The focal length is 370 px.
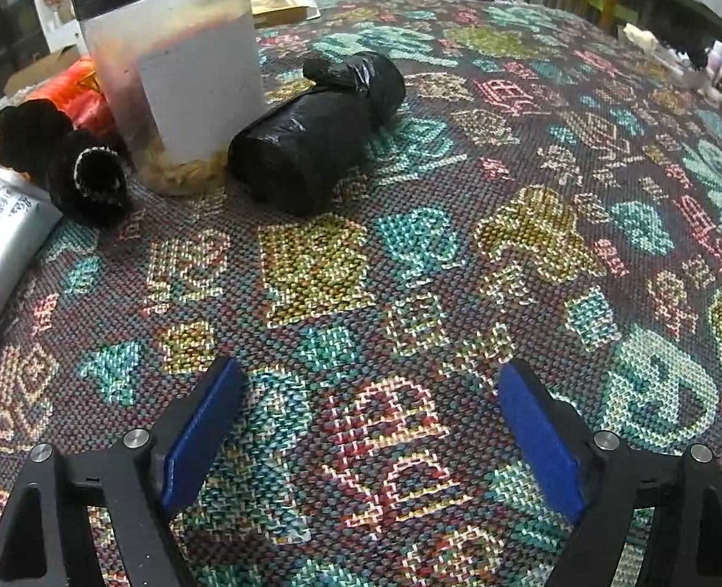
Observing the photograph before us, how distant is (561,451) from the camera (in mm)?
70

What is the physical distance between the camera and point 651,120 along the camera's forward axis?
22.6 centimetres

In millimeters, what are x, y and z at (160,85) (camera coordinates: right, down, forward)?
(-84, -84, 119)

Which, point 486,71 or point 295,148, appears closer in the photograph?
point 295,148

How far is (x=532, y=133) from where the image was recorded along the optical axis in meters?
0.199

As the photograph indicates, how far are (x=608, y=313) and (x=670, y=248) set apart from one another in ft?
0.266

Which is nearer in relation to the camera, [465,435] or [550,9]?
[465,435]

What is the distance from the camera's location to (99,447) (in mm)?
102

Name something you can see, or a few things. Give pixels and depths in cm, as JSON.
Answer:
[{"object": "black plastic roll", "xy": [313, 141], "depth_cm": 13.7}, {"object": "black plush", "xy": [67, 159], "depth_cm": 12.1}]

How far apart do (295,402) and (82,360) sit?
94mm

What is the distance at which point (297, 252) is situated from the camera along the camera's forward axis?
14.8 centimetres

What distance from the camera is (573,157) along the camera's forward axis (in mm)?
189

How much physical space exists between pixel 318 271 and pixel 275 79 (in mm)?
185

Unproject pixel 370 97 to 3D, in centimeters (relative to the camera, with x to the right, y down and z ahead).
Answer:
(0.4, -9.3, 15.9)

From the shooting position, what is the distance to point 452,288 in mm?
137

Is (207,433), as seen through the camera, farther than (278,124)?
No

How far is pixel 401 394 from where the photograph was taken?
11.6 cm

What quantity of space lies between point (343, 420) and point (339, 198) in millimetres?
98
